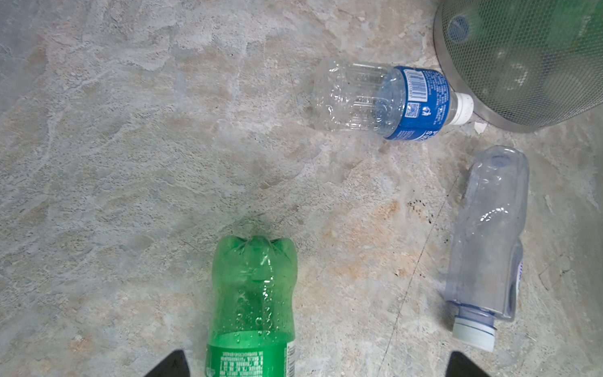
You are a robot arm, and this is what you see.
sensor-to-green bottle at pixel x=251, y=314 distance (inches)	7.0
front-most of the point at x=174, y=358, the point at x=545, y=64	point at x=174, y=358
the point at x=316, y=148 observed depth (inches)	11.0
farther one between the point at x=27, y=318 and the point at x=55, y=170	point at x=55, y=170
